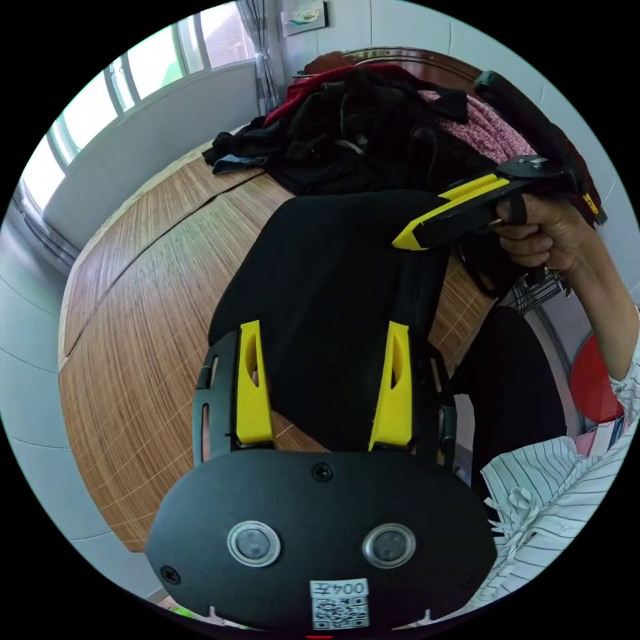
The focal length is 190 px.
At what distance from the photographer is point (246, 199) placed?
1.501ft

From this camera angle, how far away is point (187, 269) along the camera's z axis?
0.383 meters

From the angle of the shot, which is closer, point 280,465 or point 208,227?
point 280,465

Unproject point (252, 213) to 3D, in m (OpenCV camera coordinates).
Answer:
(-0.193, -0.304, 0.435)

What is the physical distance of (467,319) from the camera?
0.316m

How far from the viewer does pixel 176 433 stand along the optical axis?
0.261m

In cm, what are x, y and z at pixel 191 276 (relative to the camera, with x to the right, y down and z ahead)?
(-31.8, -11.7, 37.6)

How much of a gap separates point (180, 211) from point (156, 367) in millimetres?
537

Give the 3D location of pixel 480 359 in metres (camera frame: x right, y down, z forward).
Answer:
(0.363, 0.077, 0.340)

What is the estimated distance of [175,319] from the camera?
34.0 centimetres

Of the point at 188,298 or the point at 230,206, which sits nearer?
the point at 188,298

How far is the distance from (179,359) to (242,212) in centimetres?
40.5

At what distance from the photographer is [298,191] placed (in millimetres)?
443

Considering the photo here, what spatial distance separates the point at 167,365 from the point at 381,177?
66.5cm

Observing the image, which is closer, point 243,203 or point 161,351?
point 161,351

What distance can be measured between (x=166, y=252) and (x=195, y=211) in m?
0.171

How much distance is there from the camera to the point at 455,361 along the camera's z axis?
0.292 metres

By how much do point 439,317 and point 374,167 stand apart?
43.3 cm

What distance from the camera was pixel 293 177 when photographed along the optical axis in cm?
45.8

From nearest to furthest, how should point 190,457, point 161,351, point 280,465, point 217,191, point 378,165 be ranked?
1. point 280,465
2. point 190,457
3. point 161,351
4. point 378,165
5. point 217,191

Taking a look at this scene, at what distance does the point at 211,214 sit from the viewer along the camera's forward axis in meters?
0.446

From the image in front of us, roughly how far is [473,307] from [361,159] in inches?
19.96

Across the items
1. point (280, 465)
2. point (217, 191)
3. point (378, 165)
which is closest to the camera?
point (280, 465)
